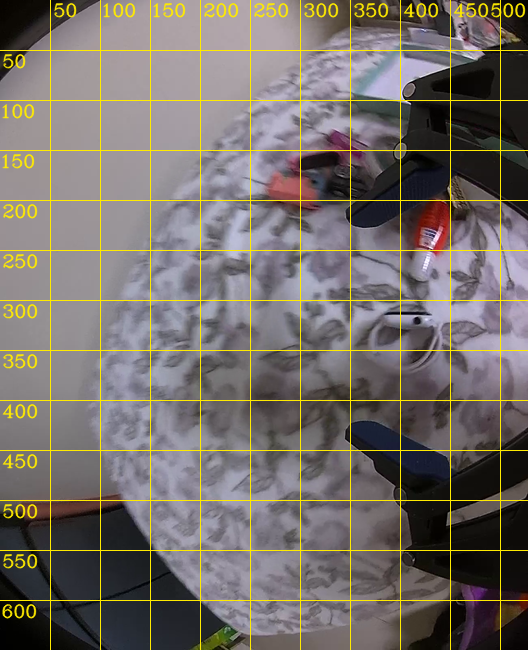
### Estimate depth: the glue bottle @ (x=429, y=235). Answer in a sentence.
The depth is 16.7 cm.

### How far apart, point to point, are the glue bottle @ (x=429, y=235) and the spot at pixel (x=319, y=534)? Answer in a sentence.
They're about 30.2 cm apart.

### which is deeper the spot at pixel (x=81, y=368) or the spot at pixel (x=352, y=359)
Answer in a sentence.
The spot at pixel (x=81, y=368) is the farther one.

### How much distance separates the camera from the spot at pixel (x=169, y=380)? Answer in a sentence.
That's 32.0 cm.

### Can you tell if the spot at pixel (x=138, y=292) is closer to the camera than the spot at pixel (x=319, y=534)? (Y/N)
N

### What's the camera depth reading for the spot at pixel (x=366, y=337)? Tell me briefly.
20.3 cm.

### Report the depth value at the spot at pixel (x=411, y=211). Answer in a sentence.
The camera is 19.2 cm from the spot at pixel (x=411, y=211).

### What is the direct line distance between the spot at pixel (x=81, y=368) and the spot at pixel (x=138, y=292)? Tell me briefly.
roughly 29.2 cm

